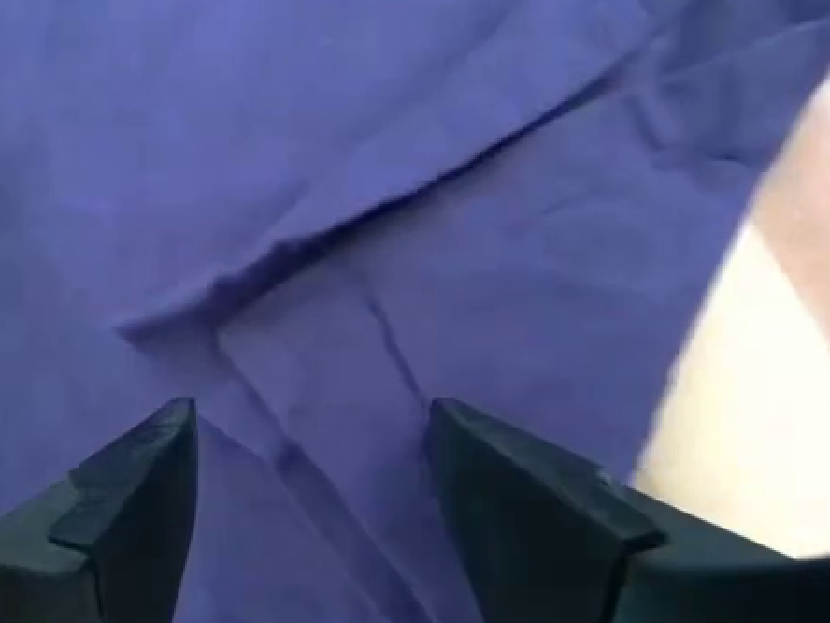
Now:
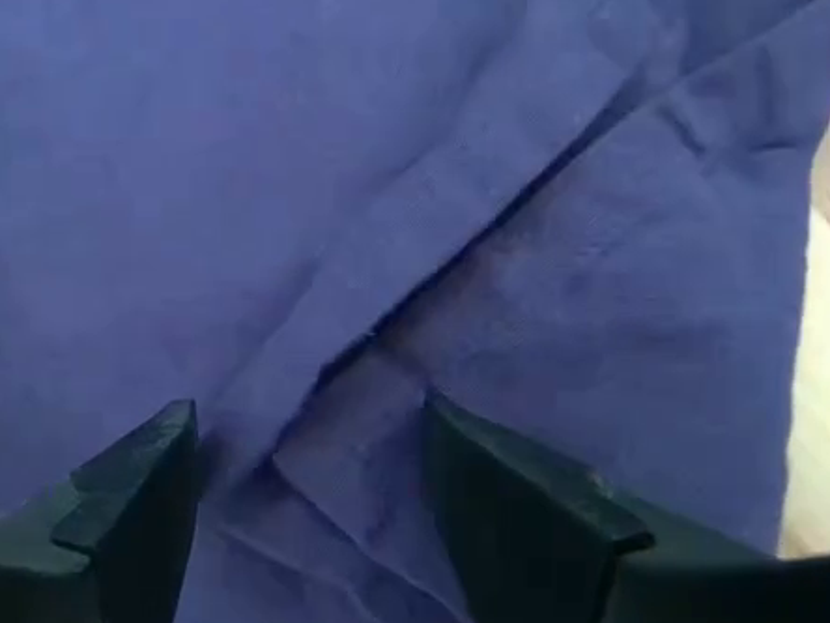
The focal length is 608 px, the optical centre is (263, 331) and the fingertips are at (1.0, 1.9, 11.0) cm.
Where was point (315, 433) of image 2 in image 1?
[261, 321]
